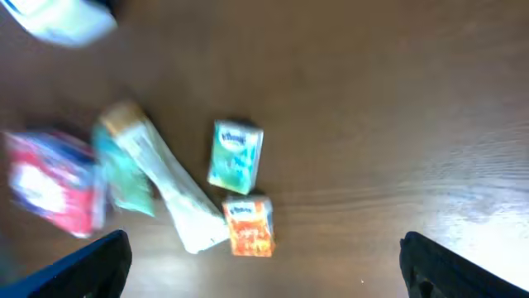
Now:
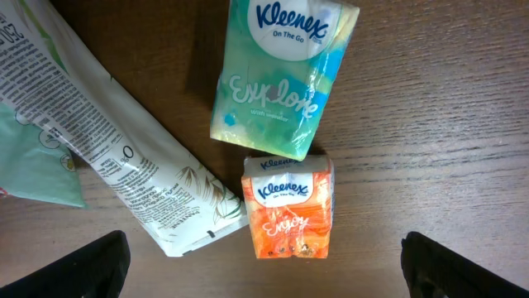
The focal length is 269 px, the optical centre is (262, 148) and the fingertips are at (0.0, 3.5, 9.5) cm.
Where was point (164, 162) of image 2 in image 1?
[189, 193]
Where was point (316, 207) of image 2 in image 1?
[259, 222]
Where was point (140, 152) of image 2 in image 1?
[180, 188]
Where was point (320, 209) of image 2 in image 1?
[261, 223]
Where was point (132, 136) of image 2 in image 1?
[178, 181]
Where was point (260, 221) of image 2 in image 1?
[233, 228]
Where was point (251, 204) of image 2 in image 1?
[227, 218]
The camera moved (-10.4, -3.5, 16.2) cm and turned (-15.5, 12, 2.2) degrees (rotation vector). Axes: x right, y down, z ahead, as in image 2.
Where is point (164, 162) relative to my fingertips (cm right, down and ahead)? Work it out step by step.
Match in image 1: (189, 193)
Lens distortion: small
Without the rotation = (189, 193) rotated by (15.5, -12, -2.2) degrees = (125, 124)
Shift in x = 125 - 164 = -39 px
Pixels from centre = 125 - 262 = -137 px
Depth = (focal length × move right - pixels from centre × move ahead) / shift = (269 × (-10.4) - (-137) × 16.2) / (-39) = (-2797.6 - (-2219.4)) / (-39) = -578.2 / (-39) = 14.8 cm
Right of the camera = (x - centre x) × depth / focal length = (164 - 262) × 14.8 / 269 = -5.4 cm
Down from the camera = (y - centre y) × depth / focal length = (162 - 148) × 14.8 / 269 = 0.8 cm
From the fingertips = (right, down, depth) - fingertips = (-5.4, 0.8, 14.8) - (0.0, 3.5, 9.5) = (-5.4, -2.7, 5.3) cm
Between the fingers? no
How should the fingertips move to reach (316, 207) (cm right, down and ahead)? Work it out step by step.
Match in image 1: (259, 222)
Lens distortion: small
Without the rotation = (259, 222) rotated by (15.5, -12, -2.2) degrees = (204, 149)
Shift in x = 204 - 316 = -112 px
Pixels from centre = 204 - 262 = -58 px
Depth = (focal length × move right - pixels from centre × move ahead) / shift = (269 × (-10.4) - (-58) × 16.2) / (-112) = (-2797.6 - (-939.6)) / (-112) = -1858 / (-112) = 16.6 cm
Right of the camera = (x - centre x) × depth / focal length = (316 - 262) × 16.6 / 269 = 3.3 cm
Down from the camera = (y - centre y) × depth / focal length = (207 - 148) × 16.6 / 269 = 3.6 cm
From the fingertips = (right, down, depth) - fingertips = (3.3, 3.6, 16.6) - (0.0, 3.5, 9.5) = (3.3, 0.1, 7.1) cm
Between the fingers? no
